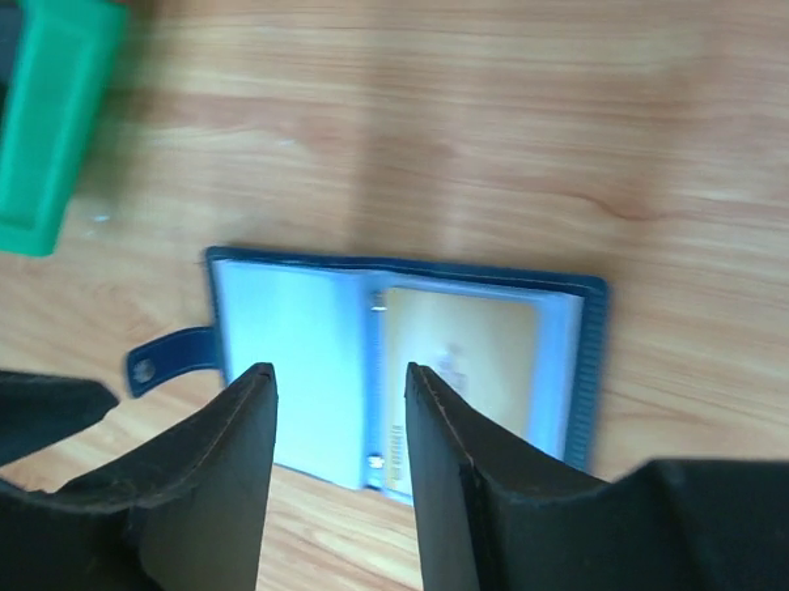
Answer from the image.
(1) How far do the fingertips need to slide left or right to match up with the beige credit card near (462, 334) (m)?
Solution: Close to 0.049 metres right.
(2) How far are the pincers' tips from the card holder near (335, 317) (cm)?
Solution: Around 7.1 centimetres to the card holder near (335, 317).
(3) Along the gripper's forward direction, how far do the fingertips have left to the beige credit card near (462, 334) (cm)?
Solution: I'd say 3.9 centimetres.
